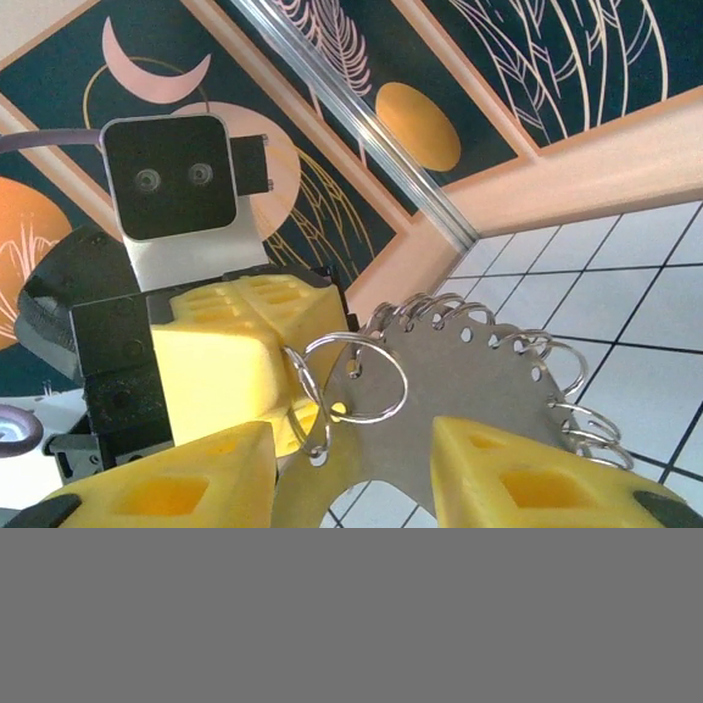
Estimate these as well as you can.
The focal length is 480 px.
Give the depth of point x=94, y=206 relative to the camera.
71.9 cm from the camera.

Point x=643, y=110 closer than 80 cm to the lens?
yes

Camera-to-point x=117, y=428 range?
It's 15.8 cm away.

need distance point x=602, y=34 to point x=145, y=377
They're about 52.8 cm apart.

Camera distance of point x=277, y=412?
That's 10.3 cm.

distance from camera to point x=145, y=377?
It's roughly 16.4 cm from the lens.

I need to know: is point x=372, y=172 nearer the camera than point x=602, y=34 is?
no

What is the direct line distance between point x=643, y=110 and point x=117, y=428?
It comes to 57.2 cm.

